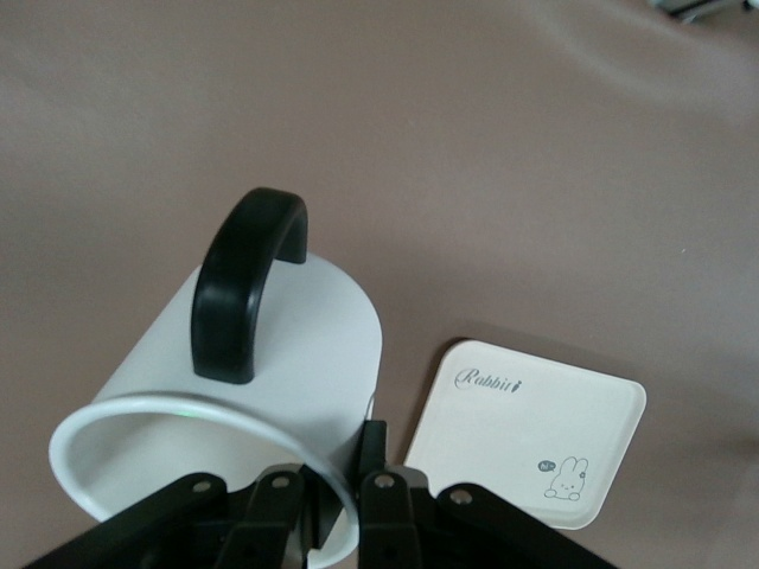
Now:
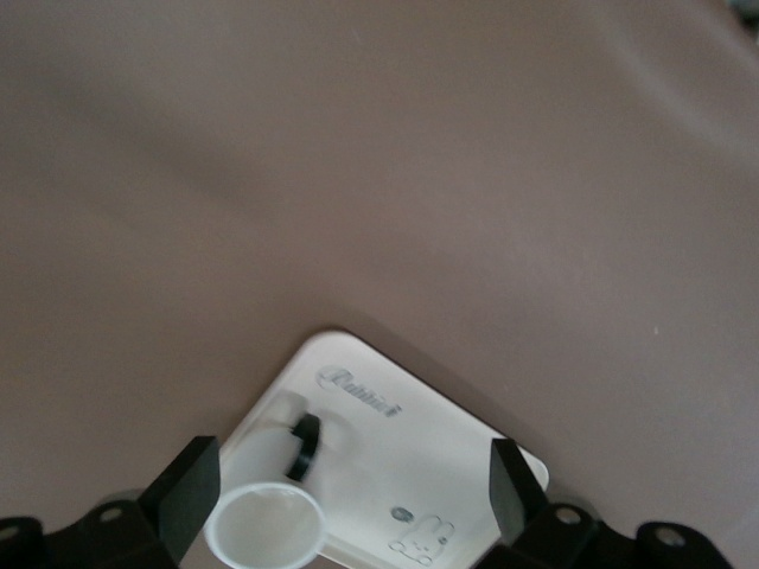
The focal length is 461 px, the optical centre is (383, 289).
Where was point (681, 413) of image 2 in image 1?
[722, 305]
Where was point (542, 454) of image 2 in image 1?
[633, 375]
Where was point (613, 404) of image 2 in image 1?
[671, 318]
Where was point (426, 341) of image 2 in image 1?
[524, 323]
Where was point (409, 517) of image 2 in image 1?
[552, 465]
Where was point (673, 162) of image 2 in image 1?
[653, 125]
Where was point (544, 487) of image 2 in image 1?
[644, 400]
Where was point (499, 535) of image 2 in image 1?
[623, 452]
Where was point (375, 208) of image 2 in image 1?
[459, 238]
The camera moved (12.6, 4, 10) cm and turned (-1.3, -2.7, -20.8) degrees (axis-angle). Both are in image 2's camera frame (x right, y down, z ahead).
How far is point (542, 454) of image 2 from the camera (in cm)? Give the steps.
Match in image 1: (633, 375)
Lens distortion: small
Without the rotation = (633, 375) rotated by (1.3, 2.7, 20.8) degrees = (613, 455)
Shift in x = 613 − 542 = 71 px
Pixels from centre = 613 − 383 = 230 px
Depth = (focal length × move right − pixels from centre × move ahead) ÷ shift = (461 × 12.6 − 230 × 10) ÷ 71 = (5808.6 − 2300) ÷ 71 = 3508.6 ÷ 71 = 49.4 cm
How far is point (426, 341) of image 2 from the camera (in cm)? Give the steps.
Match in image 1: (524, 323)
Lens distortion: small
Without the rotation = (524, 323) rotated by (1.3, 2.7, 20.8) degrees = (527, 365)
Shift in x = 527 − 426 = 101 px
Pixels from centre = 527 − 383 = 144 px
Depth = (focal length × move right − pixels from centre × move ahead) ÷ shift = (461 × 12.6 − 144 × 10) ÷ 101 = (5808.6 − 1440) ÷ 101 = 4368.6 ÷ 101 = 43.3 cm
